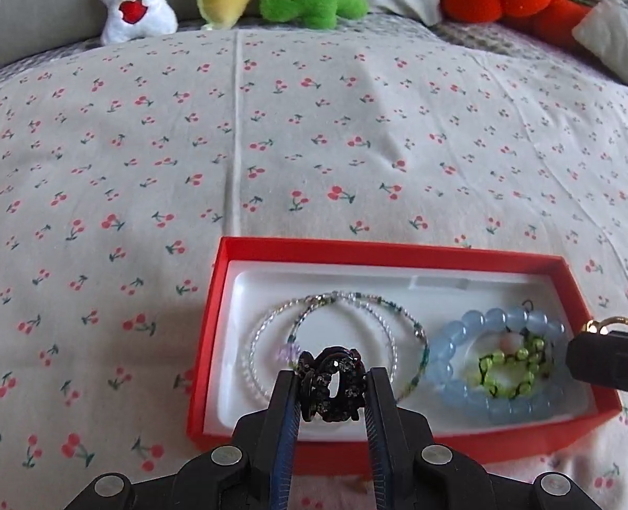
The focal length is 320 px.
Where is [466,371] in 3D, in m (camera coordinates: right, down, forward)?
(0.068, 0.052, 0.158)

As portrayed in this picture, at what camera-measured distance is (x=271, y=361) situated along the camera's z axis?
0.158 metres

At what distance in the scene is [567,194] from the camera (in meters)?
0.307

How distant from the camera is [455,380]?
15.0 centimetres

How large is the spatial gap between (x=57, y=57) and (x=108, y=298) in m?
0.547

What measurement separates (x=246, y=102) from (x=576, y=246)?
0.312m

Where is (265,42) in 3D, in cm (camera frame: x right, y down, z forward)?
(-5.6, -23.5, 37.9)

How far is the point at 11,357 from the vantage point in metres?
0.172

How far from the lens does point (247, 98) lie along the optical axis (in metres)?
0.337

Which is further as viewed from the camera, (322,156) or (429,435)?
(322,156)

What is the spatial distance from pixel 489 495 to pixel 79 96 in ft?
1.439

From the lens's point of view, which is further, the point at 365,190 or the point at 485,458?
the point at 365,190

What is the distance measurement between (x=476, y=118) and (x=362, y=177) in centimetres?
17.7

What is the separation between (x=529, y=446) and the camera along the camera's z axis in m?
0.137

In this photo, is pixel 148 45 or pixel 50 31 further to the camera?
pixel 50 31

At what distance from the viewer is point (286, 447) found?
0.282 ft

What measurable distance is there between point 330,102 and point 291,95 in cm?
3.7

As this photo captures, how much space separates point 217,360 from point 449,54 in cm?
44.8

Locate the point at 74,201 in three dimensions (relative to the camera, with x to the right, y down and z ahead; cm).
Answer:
(-18.7, -4.4, 25.7)

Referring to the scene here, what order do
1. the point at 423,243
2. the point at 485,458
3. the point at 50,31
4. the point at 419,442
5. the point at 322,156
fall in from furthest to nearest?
the point at 50,31 > the point at 322,156 > the point at 423,243 > the point at 485,458 > the point at 419,442

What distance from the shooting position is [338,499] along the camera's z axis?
5.82 inches

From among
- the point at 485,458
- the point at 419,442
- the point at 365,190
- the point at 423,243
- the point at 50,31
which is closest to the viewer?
the point at 419,442

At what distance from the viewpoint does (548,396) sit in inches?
5.69
